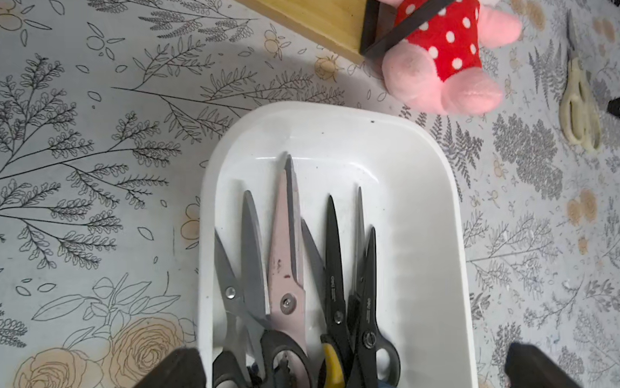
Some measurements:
- What distance is the box located at (451, 188) from the camera at?
[A] 50.8 centimeters [B] 24.1 centimeters
- [B]
- What depth would a depth sensor at the camera report for the point at (584, 307)?
[A] 41.3 centimeters [B] 12.1 centimeters [C] 22.4 centimeters [D] 76.4 centimeters
- [A]
- The point at (533, 172) is how far from the camera?
[A] 23.2 centimeters [B] 68.5 centimeters [C] 39.8 centimeters [D] 13.5 centimeters
- [C]
- Between the point at (448, 47) and the point at (507, 286), which is nearer the lens?
[A] the point at (448, 47) [B] the point at (507, 286)
- [A]
- Is the point at (338, 254) nearer to the camera than the point at (543, 189), or the other way round?
[A] the point at (543, 189) [B] the point at (338, 254)
- [B]
